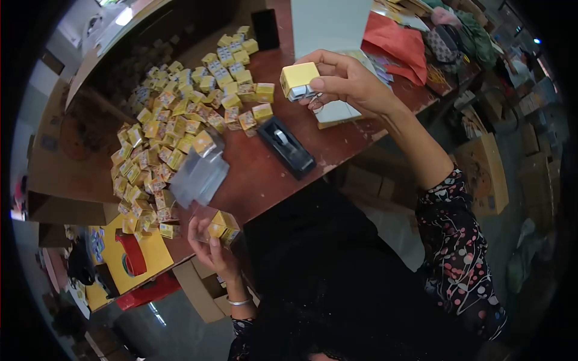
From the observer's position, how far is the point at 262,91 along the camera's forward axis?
17.43 inches

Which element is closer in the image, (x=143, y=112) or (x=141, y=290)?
(x=143, y=112)

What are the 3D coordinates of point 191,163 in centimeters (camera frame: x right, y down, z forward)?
(-26.8, -5.3, 43.3)

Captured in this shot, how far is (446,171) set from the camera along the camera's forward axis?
232 mm

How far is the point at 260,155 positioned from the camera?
458mm

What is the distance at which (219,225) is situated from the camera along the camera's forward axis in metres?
0.312

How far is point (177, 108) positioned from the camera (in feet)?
1.321

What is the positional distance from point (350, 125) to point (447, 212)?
33.4 cm

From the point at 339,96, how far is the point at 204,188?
371 mm

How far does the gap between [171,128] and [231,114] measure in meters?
0.162

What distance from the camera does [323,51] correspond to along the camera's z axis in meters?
0.203

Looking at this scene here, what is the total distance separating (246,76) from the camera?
46.0cm

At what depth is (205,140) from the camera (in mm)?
403

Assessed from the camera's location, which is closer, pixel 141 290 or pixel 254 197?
pixel 254 197

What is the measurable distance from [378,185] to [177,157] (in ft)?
3.400

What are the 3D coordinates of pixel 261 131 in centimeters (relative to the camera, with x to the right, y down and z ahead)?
(-7.2, -11.7, 40.5)

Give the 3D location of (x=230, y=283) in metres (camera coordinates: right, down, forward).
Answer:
(-0.127, 0.206, 0.322)

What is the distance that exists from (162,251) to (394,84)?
2.984 feet

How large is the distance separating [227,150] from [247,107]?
13.7 cm

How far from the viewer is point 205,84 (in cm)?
45.6
